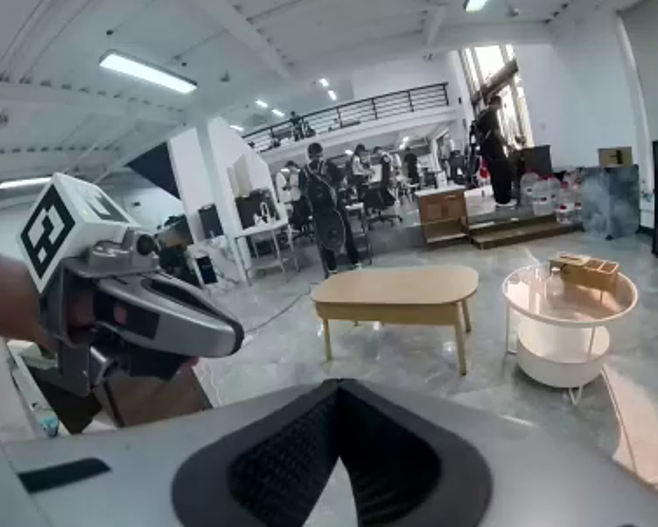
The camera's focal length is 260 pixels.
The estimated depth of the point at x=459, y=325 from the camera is 127.7 cm.
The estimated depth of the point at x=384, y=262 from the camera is 361.3 cm.
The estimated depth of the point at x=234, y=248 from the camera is 404.1 cm.
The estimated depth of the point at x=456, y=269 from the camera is 153.5 cm.
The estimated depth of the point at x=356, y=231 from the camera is 376.6 cm.
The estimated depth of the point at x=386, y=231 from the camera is 402.8 cm.
